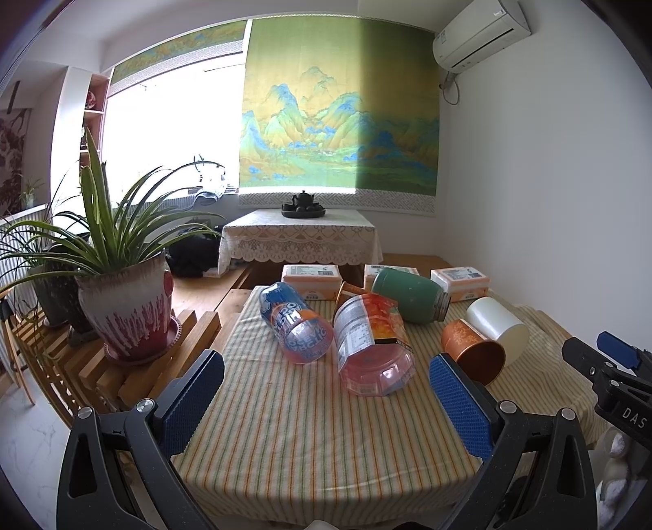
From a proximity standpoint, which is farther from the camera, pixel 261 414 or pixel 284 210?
pixel 284 210

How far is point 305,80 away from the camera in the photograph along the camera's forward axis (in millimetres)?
1389

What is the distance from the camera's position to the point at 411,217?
5.914 feet

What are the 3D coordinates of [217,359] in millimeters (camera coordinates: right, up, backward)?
(-50, -36, -101)

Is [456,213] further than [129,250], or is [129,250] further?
[456,213]

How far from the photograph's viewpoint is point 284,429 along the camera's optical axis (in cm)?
21.3

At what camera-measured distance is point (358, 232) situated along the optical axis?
112.3cm

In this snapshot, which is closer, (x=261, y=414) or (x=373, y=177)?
(x=261, y=414)

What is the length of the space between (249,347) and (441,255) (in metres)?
1.850

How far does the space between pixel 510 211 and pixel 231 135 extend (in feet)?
7.618

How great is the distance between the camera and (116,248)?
0.253 m

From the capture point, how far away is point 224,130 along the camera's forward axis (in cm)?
195.7

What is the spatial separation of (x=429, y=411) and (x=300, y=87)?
194.2cm

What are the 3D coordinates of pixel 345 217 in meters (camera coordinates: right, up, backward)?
(0.094, 0.330, -1.339)

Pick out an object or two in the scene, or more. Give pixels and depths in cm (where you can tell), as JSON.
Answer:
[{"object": "teapot", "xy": [303, 201], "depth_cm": 133.5}, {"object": "striped cloth table", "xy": [306, 428], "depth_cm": 21.7}, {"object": "blue-label clear cup", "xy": [296, 324]}, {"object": "orange-label clear cup", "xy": [371, 346]}, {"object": "potted plant", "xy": [127, 310], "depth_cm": 24.3}]

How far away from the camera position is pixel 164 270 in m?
0.305

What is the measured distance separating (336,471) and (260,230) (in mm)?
1079

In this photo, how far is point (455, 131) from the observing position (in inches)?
56.80
